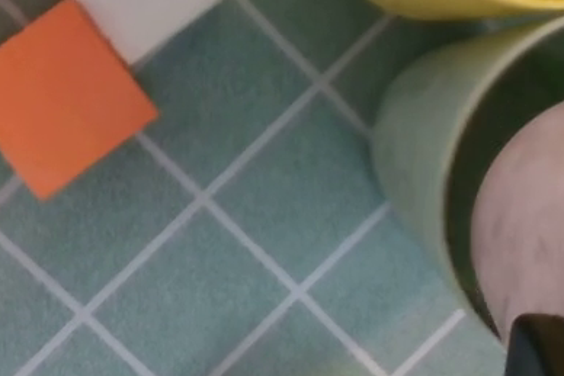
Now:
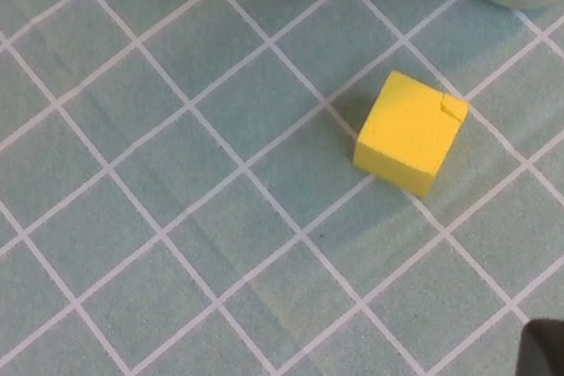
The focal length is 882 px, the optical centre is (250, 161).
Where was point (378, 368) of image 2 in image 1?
out of view
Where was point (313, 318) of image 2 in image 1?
out of view
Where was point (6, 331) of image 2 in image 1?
out of view
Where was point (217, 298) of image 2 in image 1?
out of view
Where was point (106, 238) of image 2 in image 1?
out of view
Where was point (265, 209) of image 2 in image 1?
out of view
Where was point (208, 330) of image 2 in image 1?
out of view
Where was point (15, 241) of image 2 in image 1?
out of view
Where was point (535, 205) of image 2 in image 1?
out of view
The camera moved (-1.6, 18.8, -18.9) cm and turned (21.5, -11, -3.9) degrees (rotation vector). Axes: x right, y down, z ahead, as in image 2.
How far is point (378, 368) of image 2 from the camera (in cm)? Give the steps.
Match in image 1: out of view, so can't triangulate
Depth ≈ 36.5 cm
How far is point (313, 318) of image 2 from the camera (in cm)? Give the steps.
Match in image 1: out of view, so can't triangulate
Depth ≈ 37.3 cm
